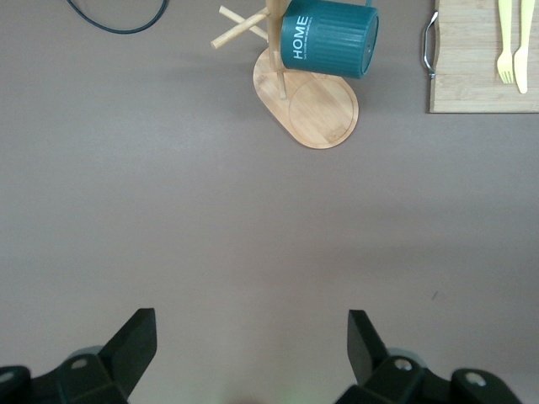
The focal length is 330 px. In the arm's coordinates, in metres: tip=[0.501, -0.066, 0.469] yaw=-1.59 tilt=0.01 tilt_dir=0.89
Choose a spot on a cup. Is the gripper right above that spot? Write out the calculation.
Cup: pixel (328, 37)
Where the gripper would land: (270, 218)
Offset right in the picture ~ 0.074 m
Offset up in the picture ~ 0.231 m
Picture right, in the arm's axes = (cos(yaw), sin(yaw)) = (cos(-1.59), sin(-1.59)) = (-0.019, -1.000)
Picture up, in the arm's axes = (-sin(yaw), cos(yaw)) = (1.000, -0.019)
Move = offset right * picture right + offset up * picture up = 0.074 * (-0.019, -1.000) + 0.231 * (1.000, -0.019) = (0.230, -0.078) m
Goal = tip + move = (0.501, -0.066) + (0.230, -0.078) = (0.731, -0.144) m
Length of the move = sqrt(0.230**2 + (-0.078)**2) = 0.243 m
Lined up (within 0.02 m)? 0.243 >= 0.02, so no
